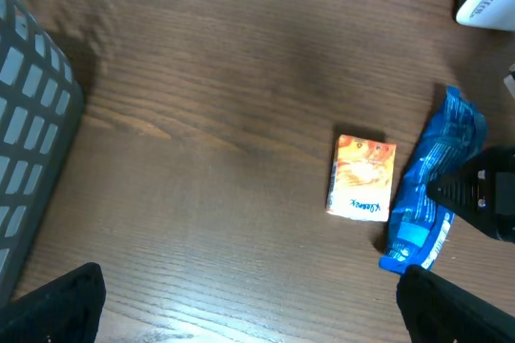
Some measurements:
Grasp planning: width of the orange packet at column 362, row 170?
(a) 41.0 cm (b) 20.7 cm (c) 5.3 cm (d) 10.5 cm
c

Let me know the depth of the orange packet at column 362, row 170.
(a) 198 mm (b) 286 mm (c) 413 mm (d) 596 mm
b

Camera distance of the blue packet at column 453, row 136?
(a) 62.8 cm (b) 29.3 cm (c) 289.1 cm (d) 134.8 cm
b

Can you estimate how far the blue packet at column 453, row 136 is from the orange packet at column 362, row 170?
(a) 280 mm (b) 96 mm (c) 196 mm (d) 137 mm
b

